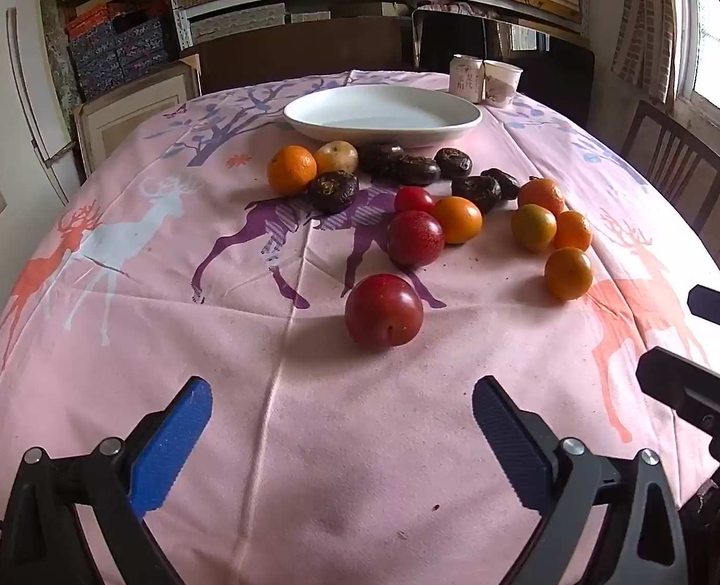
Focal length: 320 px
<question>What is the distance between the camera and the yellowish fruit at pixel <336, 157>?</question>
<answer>27 cm</answer>
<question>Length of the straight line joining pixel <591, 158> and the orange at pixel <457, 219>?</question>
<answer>33 cm</answer>
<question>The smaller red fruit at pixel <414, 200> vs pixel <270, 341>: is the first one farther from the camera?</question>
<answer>Yes</answer>
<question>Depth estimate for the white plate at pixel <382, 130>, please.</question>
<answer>28 cm</answer>
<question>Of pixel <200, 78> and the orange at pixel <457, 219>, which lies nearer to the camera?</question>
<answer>The orange at pixel <457, 219></answer>
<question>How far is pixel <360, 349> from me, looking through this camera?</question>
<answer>17 cm</answer>
